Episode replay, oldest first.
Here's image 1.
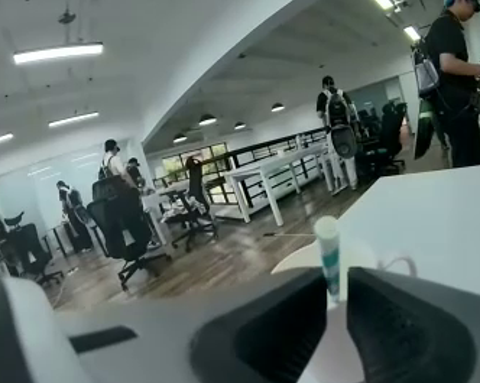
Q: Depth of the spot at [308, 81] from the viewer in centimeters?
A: 411 centimetres
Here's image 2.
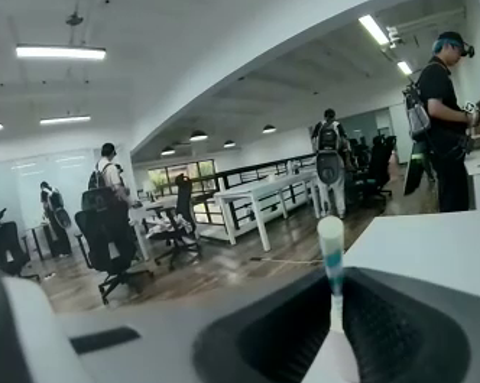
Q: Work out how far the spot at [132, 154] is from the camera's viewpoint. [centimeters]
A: 612 centimetres
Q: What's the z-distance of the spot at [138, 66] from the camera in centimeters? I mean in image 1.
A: 475 centimetres
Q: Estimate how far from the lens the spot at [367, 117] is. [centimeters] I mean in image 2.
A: 399 centimetres
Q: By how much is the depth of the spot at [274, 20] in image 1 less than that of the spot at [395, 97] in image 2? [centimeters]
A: 173 centimetres
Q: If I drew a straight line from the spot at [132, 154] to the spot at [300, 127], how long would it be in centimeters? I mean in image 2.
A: 453 centimetres
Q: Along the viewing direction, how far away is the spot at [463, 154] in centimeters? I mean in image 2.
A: 85 centimetres
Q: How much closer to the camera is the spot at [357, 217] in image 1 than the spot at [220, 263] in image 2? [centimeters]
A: 222 centimetres
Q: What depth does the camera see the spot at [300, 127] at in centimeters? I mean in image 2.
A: 422 centimetres
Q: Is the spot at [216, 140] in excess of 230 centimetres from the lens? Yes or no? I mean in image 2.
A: yes
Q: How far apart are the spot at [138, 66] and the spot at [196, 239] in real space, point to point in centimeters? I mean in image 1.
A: 414 centimetres
